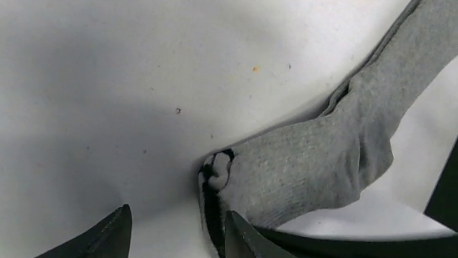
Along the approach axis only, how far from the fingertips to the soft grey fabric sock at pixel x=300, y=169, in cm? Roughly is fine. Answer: 5 cm
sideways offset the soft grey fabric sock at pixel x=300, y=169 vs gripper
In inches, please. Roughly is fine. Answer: 3 in to the right
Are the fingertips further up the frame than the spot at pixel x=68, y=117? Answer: no
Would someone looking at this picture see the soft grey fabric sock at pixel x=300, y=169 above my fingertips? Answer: yes
